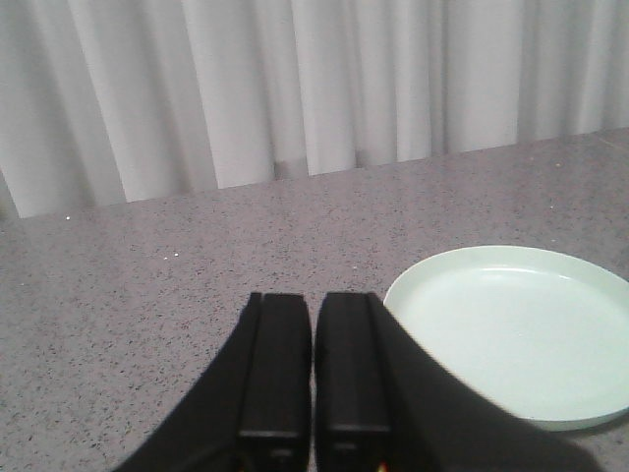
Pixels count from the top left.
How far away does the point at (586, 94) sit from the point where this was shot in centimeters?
68.3 centimetres
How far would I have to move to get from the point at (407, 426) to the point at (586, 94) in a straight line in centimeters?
74.1 centimetres
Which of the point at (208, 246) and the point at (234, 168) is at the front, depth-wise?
the point at (208, 246)
